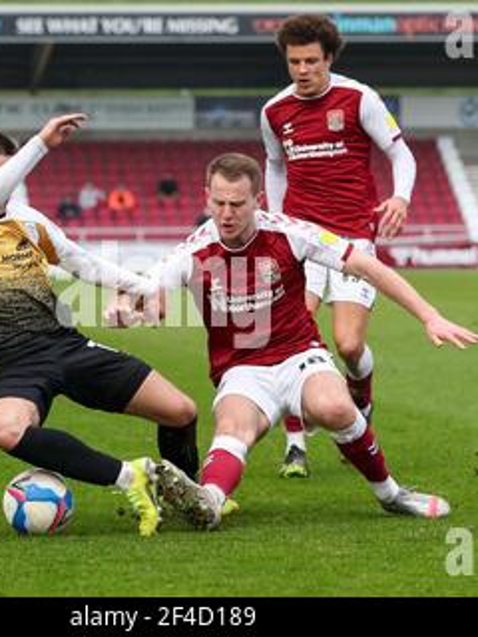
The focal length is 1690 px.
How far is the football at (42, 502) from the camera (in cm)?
706.6
